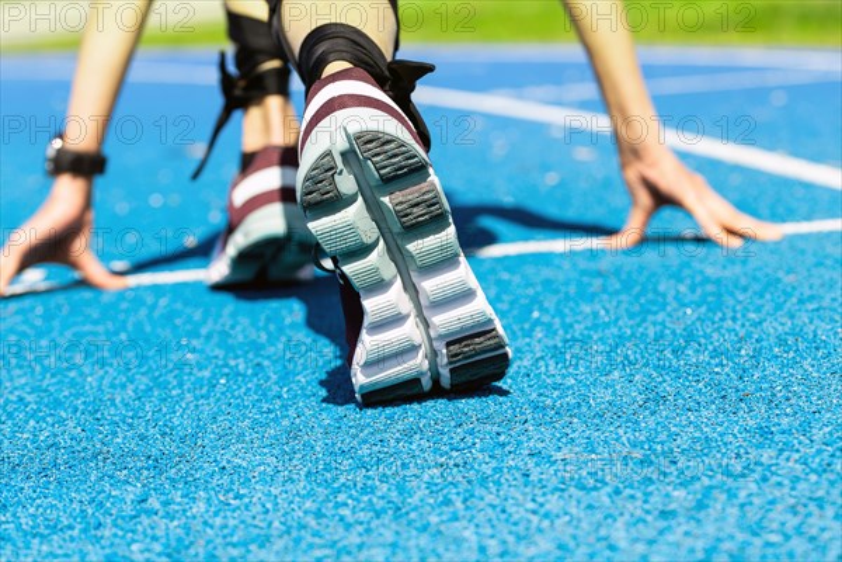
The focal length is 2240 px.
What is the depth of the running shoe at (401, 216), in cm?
135.5
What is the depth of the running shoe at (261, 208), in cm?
170.8
